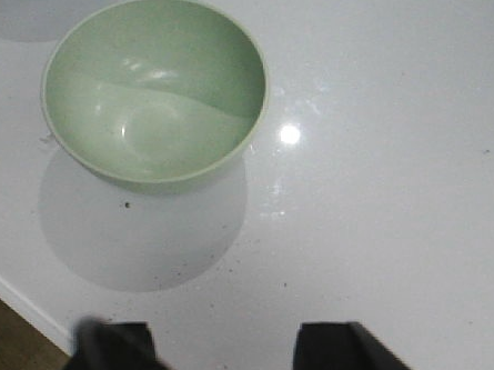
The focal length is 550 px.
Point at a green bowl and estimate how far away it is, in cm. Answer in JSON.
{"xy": [154, 85], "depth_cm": 37.4}
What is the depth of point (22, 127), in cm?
37.9
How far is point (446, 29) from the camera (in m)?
0.417
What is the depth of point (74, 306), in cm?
32.9
